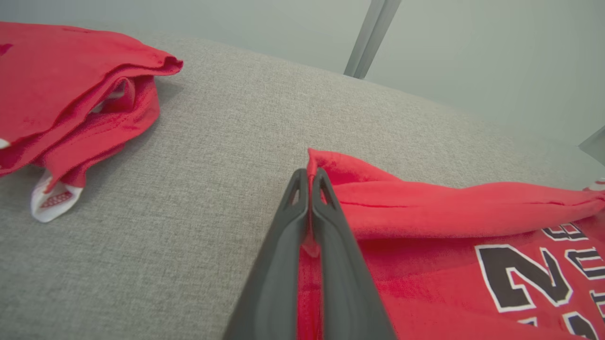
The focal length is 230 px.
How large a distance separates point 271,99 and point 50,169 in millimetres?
176

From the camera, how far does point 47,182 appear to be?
0.391 feet

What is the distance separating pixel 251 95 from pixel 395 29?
54.7cm

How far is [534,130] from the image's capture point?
0.82 meters

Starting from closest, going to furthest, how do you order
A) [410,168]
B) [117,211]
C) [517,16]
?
[117,211] < [410,168] < [517,16]

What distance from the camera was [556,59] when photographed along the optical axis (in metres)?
0.64

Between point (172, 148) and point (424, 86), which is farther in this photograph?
point (424, 86)

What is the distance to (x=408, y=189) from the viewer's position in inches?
6.32

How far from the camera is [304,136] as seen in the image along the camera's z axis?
8.36 inches

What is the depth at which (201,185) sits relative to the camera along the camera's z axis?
0.501 feet

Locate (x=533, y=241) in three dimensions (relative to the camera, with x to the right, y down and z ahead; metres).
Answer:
(0.187, 0.066, 0.179)

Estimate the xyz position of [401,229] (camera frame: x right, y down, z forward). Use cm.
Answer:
(5.8, 4.1, 13.6)

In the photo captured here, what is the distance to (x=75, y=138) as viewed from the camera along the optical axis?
0.408ft

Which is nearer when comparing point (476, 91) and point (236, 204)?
point (236, 204)

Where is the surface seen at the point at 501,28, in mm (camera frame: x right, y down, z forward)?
(529, -354, 593)

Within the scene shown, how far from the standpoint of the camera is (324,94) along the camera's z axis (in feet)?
0.92

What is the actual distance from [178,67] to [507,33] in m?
0.82

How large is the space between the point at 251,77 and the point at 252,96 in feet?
0.14

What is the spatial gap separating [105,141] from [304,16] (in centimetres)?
57.5

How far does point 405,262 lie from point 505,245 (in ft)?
0.30

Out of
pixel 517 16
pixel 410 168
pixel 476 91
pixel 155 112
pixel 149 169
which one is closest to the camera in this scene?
pixel 149 169

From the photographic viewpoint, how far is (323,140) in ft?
0.71

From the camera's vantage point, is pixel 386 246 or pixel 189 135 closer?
pixel 386 246
